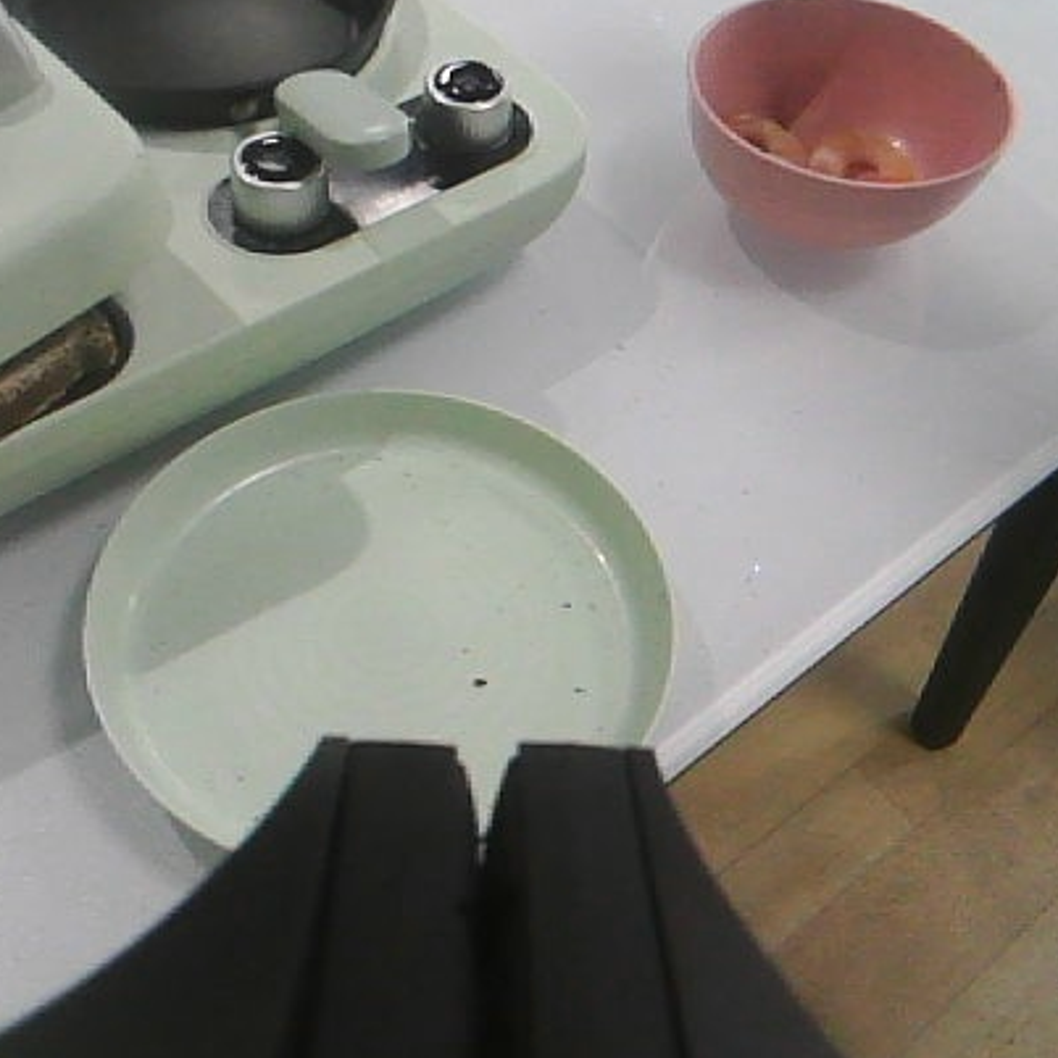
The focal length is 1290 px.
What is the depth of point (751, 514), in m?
0.468
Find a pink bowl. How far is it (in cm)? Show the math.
Pixel: (817, 61)
Opposite edges: (693, 121), (1011, 121)
Size in pixels = 1011 - 693 = 318 px
True size ~ 13.0 cm
Depth = focal length * true size / size in pixels = 1290 * 13.0 / 318 = 52.7 cm
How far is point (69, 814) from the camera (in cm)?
38.3
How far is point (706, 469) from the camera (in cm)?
47.9
